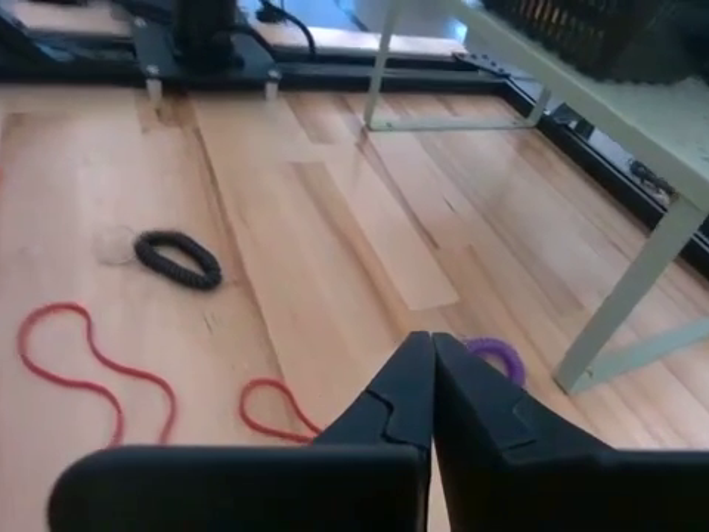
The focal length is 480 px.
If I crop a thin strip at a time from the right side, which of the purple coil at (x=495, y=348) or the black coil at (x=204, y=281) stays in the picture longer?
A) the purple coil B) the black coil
B)
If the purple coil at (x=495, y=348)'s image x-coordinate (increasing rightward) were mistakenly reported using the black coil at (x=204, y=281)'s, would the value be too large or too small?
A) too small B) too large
A)
